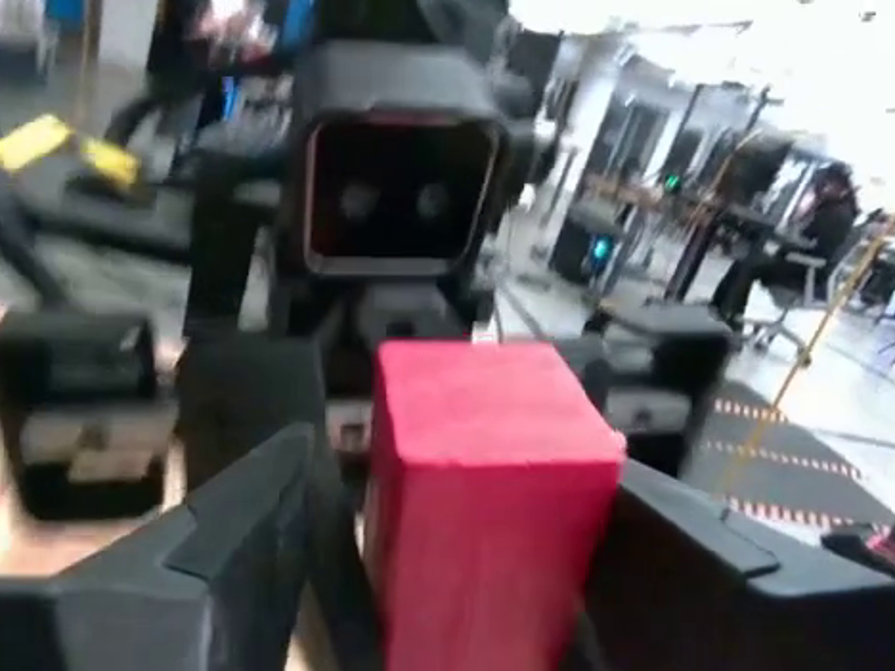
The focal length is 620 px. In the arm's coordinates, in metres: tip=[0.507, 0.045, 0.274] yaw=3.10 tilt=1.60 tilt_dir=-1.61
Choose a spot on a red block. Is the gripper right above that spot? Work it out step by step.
Red block: pixel (496, 448)
Spot straight below the gripper: (438, 455)
Offset right in the image ~ 0.000 m
Offset up in the image ~ -0.025 m
Image right, in the arm's axes = (cos(yaw), sin(yaw)) = (cos(3.10), sin(3.10)) = (-0.999, 0.042)
Image up, in the arm's axes = (-sin(yaw), cos(yaw)) = (-0.042, -0.999)
Move = offset right * image right + offset up * image up = 0.000 * (-0.999, 0.042) + (-0.025) * (-0.042, -0.999) = (0.001, 0.025) m
Target = tip + move = (0.507, 0.045) + (0.001, 0.025) = (0.508, 0.070) m
Distance to move = sqrt(0.001**2 + 0.025**2) = 0.025 m
Lined up (within 0.02 m)? 0.025 >= 0.02, so no
